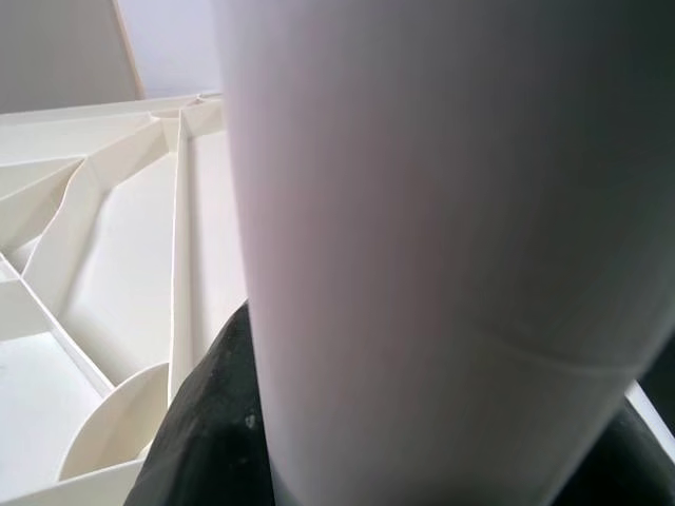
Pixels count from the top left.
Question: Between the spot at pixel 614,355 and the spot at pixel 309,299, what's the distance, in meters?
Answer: 0.046m.

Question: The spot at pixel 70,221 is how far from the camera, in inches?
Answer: 10.0in.

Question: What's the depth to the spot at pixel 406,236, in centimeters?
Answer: 5.0cm.

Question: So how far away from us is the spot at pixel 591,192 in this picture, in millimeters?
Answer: 49mm.

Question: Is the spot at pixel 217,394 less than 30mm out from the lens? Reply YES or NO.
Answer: NO.

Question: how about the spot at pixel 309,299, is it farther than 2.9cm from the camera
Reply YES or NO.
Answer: YES.

